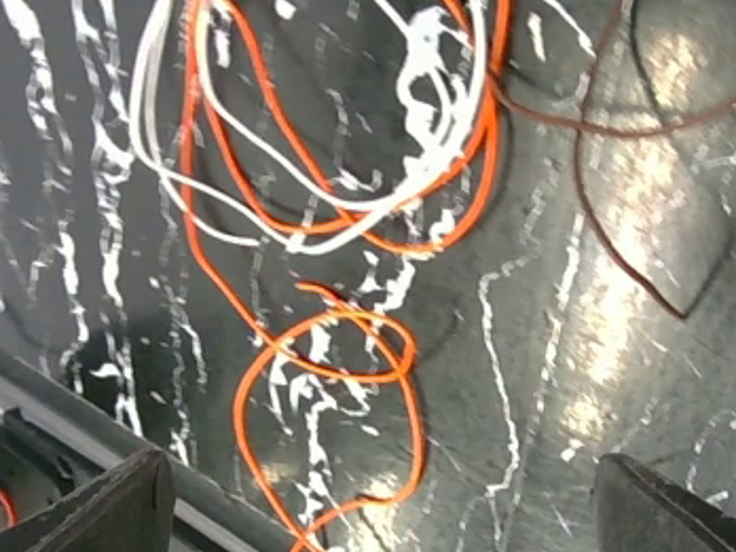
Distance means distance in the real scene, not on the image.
**Question:** For the log: distance between the spot at pixel [144, 421] and the spot at pixel [70, 244]?
**Answer:** Close to 8.8 cm.

**Question:** Range to the spot at pixel [70, 244]?
**Answer:** Looks like 38.5 cm.

**Question:** Which is at less depth: the spot at pixel [569, 199] or the spot at pixel [354, 343]?
**Answer:** The spot at pixel [569, 199] is in front.

**Question:** Tell me how far into the scene the spot at pixel [453, 392] sits, measured from the camera.
**Answer:** 26.0 cm.

**Question:** Does the gap between the lens and the spot at pixel [548, 354] exceed 20 cm? Reply YES or NO.
**Answer:** YES

**Question:** Give me the depth of the spot at pixel [144, 421].
**Answer:** Estimated at 38.0 cm.

